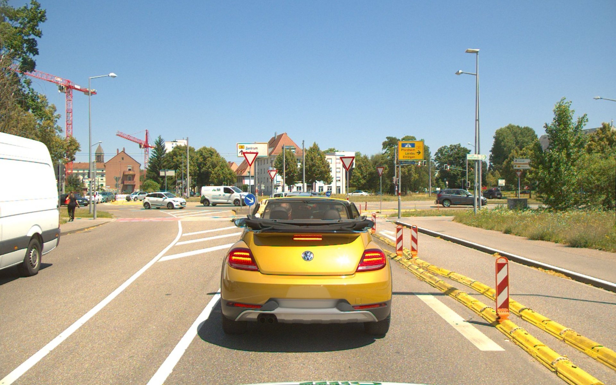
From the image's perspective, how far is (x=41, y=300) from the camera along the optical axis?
7615 millimetres

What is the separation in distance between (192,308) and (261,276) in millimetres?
2267

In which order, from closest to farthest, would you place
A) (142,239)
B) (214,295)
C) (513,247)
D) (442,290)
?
(214,295), (442,290), (513,247), (142,239)

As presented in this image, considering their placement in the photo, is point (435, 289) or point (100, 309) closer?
point (100, 309)

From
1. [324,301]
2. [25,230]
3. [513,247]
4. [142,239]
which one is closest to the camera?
[324,301]

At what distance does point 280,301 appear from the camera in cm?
480

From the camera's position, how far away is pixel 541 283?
8.89m

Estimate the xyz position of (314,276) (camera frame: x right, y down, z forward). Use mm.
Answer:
(16, 784, 4902)

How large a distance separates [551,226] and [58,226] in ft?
43.8

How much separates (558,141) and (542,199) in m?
3.17

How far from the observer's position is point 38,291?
331 inches

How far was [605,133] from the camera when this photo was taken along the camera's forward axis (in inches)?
2858

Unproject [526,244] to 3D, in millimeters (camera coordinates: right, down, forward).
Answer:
(5866, 1445, 14198)

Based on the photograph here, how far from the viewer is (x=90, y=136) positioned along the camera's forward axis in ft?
125

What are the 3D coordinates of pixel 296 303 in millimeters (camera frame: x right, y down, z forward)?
(-149, 986, 4693)

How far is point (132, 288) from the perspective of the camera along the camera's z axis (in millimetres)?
8375

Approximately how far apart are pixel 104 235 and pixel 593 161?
25839 mm

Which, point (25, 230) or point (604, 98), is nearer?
point (25, 230)

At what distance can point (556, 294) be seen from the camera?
26.3 feet

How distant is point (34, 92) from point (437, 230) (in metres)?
22.2

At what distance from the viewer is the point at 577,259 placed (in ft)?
36.8

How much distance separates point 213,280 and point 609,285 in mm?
6608

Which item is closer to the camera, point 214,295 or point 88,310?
point 88,310
